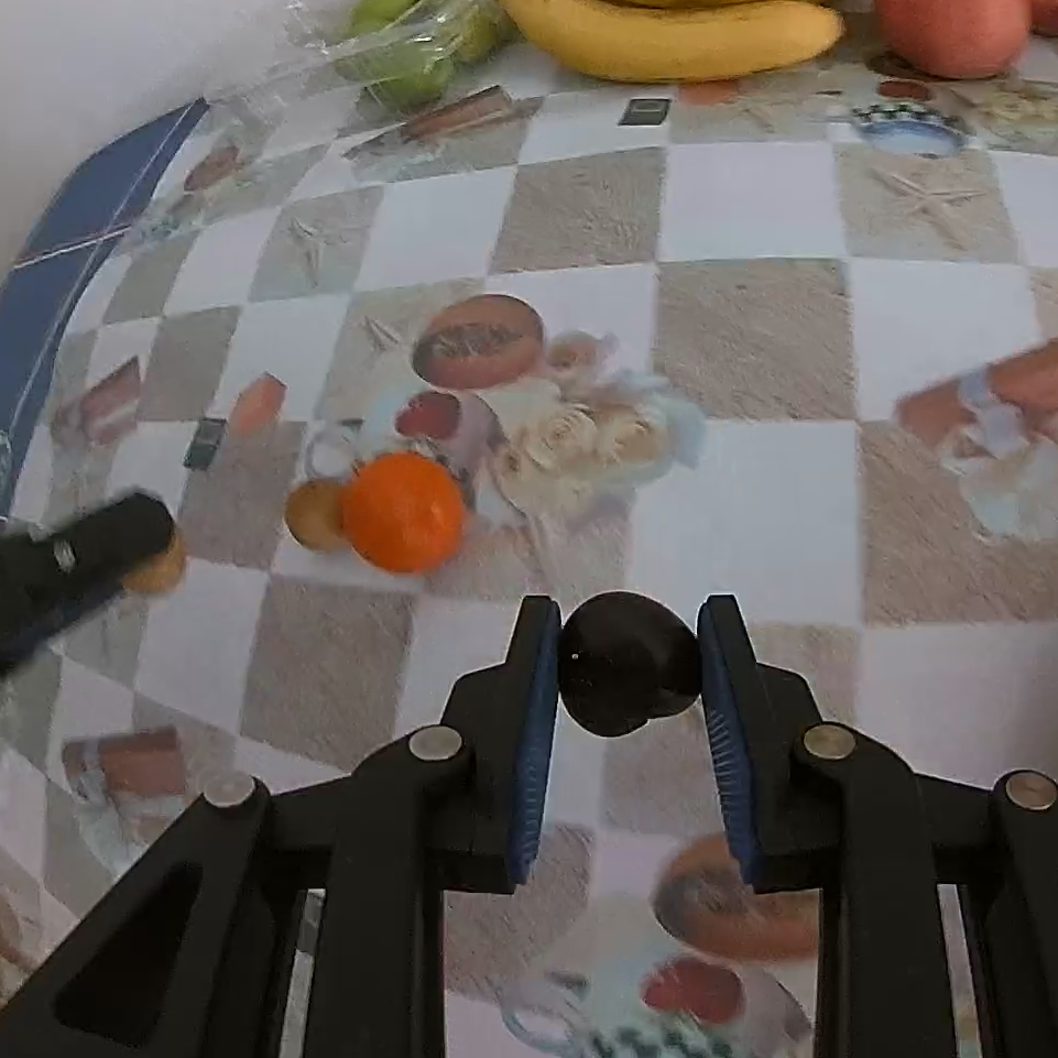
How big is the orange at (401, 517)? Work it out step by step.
Physical span: about 3.6 cm
Edges: (399, 573), (405, 453)
Apparent span = sqrt((405 - 399)^2 + (573 - 453)^2) = 120 px
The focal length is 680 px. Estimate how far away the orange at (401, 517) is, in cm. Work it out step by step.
Distance from the camera = focal length * physical span / apparent span = 680 * 3.6 / 120 = 20.4 cm
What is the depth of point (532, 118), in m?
0.29
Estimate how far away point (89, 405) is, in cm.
29.5
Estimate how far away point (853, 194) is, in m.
0.23
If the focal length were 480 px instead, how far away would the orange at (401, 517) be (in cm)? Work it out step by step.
Distance from the camera = focal length * physical span / apparent span = 480 * 3.6 / 120 = 14.4 cm
